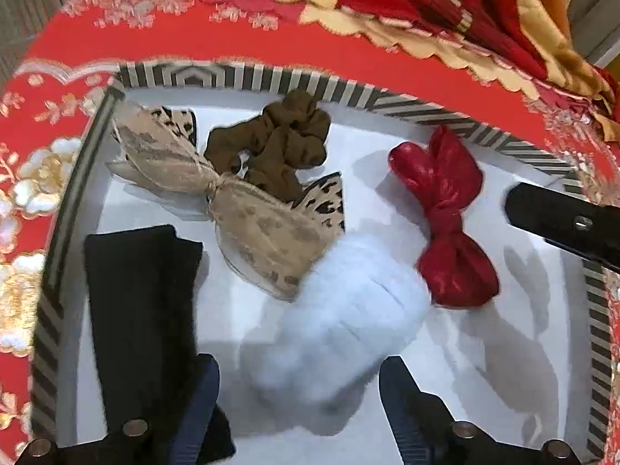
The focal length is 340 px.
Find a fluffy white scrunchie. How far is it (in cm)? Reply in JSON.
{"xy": [341, 319], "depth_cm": 12.2}
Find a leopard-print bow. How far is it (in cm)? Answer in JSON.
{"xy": [247, 208], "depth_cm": 13.7}
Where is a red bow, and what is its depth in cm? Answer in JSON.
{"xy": [446, 219], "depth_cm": 17.2}
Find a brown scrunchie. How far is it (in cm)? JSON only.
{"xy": [275, 142], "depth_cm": 16.1}
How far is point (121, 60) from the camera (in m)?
0.187
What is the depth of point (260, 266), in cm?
14.7
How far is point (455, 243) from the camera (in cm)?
17.1
